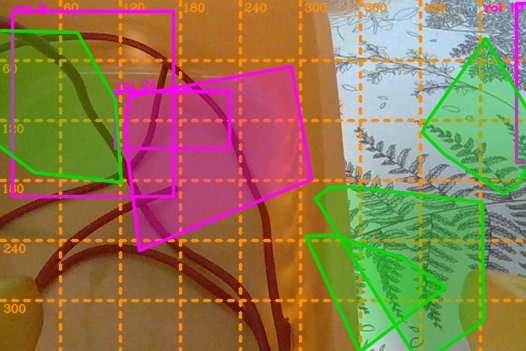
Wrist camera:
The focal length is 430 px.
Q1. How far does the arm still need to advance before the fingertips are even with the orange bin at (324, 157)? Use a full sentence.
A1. The approach-axis offset between the TCP and the orange bin at (324, 157) is 0.031 m.

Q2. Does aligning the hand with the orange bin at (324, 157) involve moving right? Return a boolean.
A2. True

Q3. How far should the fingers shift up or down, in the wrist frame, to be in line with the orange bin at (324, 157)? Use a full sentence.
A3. Relative to where the jaws point in the wrist view, the orange bin at (324, 157) is 0.018 m up.

